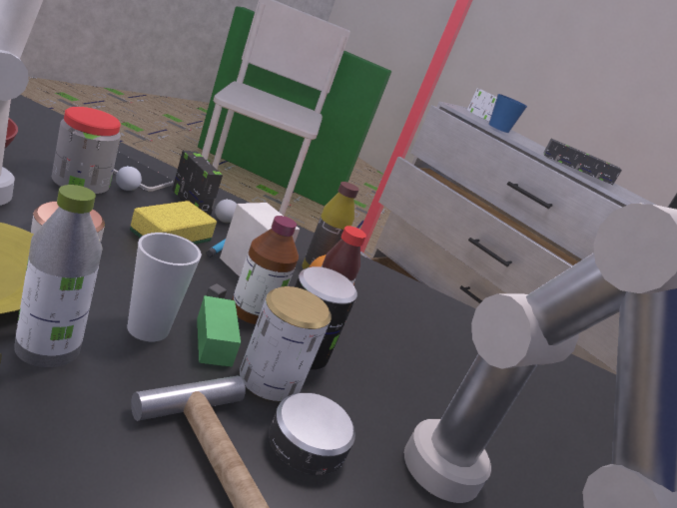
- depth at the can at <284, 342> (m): 0.602
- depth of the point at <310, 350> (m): 0.617
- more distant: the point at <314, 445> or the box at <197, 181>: box at <197, 181>
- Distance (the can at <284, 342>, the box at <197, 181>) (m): 0.453
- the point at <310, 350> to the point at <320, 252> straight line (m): 0.314
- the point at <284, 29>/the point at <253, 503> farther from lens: point at <284, 29>
